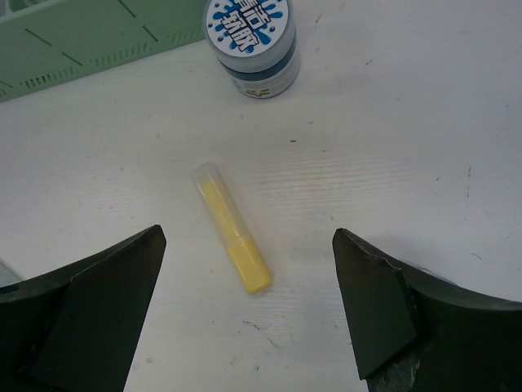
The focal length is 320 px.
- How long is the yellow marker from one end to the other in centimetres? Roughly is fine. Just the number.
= 12
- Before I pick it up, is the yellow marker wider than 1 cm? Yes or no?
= yes
